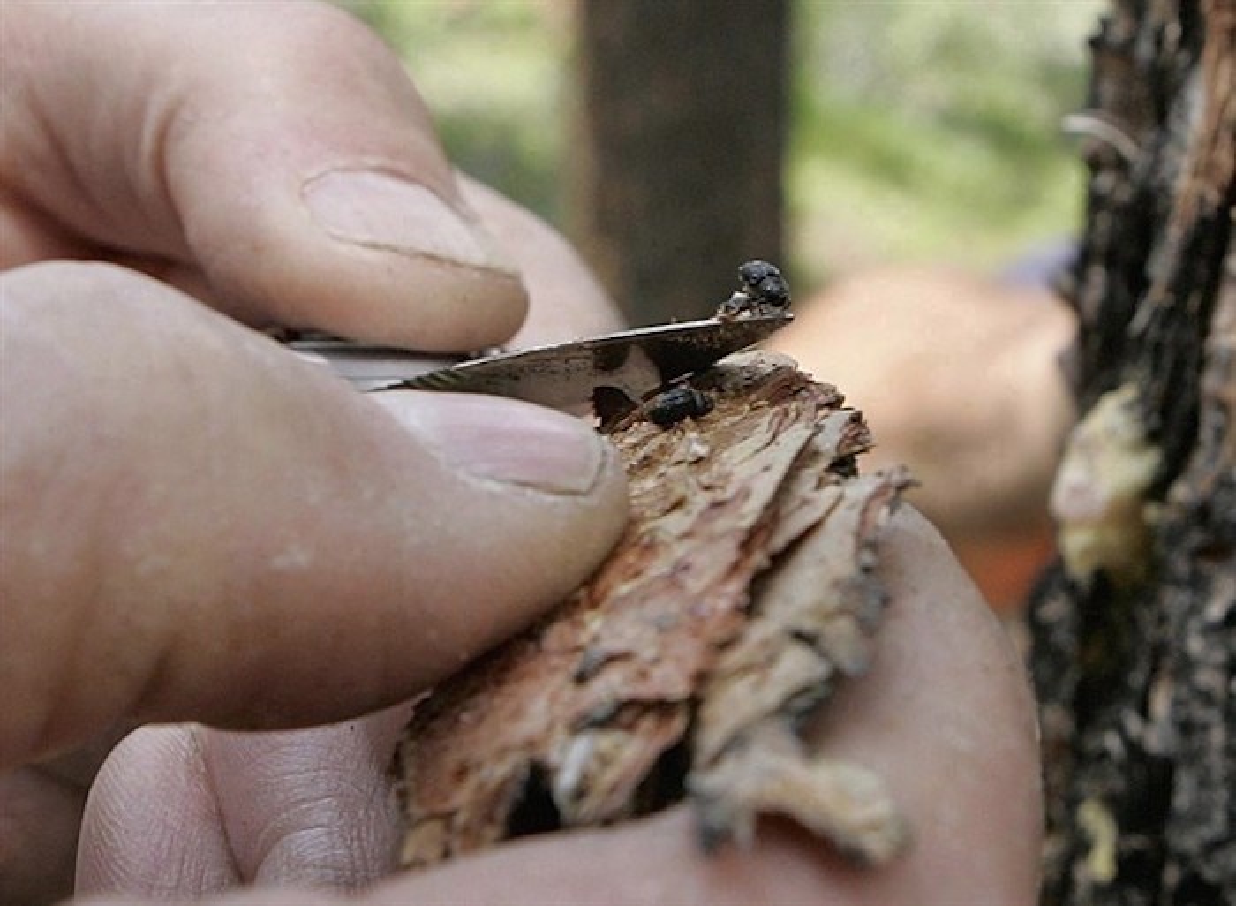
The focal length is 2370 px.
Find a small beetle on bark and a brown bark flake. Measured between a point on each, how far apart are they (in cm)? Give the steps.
Small beetle on bark: pixel (756, 292), depth ≈ 17.6 cm
Brown bark flake: pixel (684, 645), depth ≈ 14.8 cm
Gap across the image ≈ 2.5 cm
Depth gap = 17.6 - 14.8 = 2.8 cm
Distance = sqrt(gap across the image^2 + depth gap^2) = sqrt(2.5^2 + 2.8^2) = 3.8 cm
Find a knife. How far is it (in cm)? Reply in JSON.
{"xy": [553, 362], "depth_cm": 17.8}
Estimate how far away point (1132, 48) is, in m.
0.235
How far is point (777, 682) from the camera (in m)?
0.144
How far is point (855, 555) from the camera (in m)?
0.152
